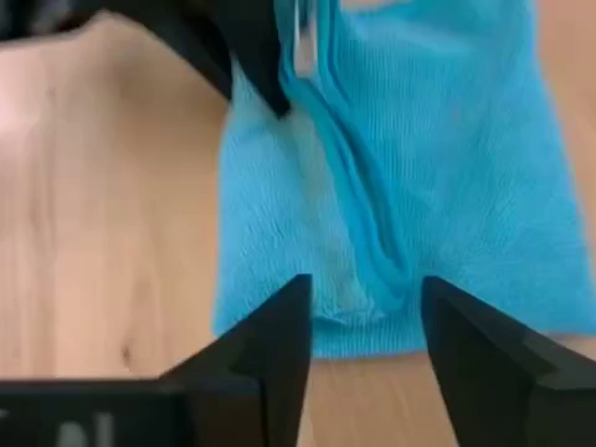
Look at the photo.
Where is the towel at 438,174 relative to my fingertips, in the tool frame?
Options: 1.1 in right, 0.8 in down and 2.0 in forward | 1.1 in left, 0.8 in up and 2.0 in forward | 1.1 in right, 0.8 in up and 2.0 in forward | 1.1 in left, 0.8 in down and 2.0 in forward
1.1 in right, 0.8 in up and 2.0 in forward
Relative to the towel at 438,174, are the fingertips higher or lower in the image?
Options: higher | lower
lower
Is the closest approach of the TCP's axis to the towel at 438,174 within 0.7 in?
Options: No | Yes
No
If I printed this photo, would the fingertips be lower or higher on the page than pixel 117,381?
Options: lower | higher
higher
